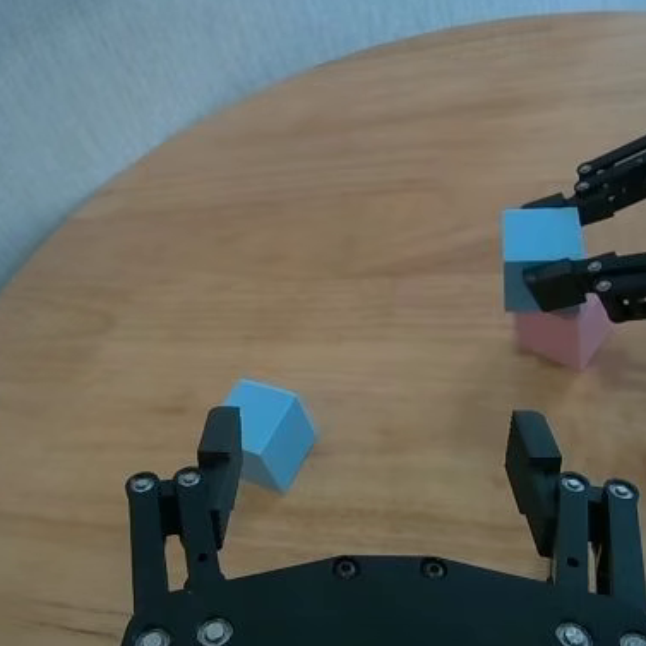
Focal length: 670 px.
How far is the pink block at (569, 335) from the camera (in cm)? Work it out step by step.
True span ≈ 3.9 cm
Endpoints: (520, 348), (610, 326)
Span in the image = √((610 − 520)² + (348 − 326)²) = 93 px
Distance = focal length × true span / span in the image = 670 × 3.9 / 93 = 28.1 cm
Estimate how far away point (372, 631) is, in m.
0.101
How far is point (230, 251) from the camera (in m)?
0.418
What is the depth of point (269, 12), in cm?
60.3
